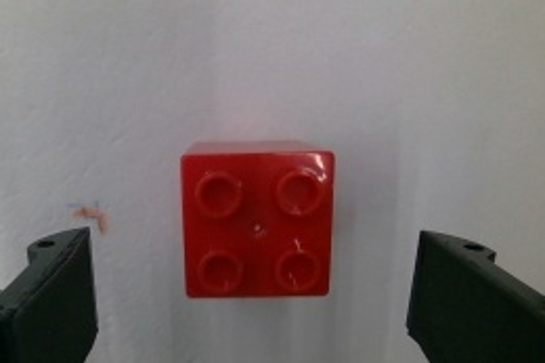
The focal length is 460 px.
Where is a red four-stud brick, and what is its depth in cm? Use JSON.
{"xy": [258, 221], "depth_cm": 9.5}
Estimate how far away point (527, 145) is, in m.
0.127
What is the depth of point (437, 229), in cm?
13.5
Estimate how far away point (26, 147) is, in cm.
13.3
